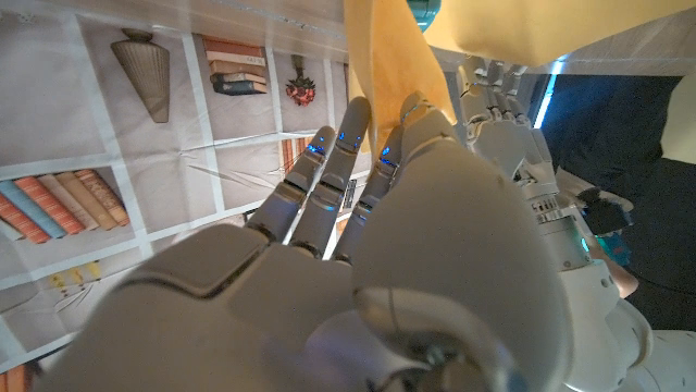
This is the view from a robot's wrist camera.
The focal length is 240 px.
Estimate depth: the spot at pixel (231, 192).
56.6cm
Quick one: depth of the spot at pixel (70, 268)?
41.1cm
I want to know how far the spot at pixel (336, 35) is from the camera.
37.5cm
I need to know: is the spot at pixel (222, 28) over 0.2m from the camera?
yep
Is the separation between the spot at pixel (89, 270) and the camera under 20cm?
nope
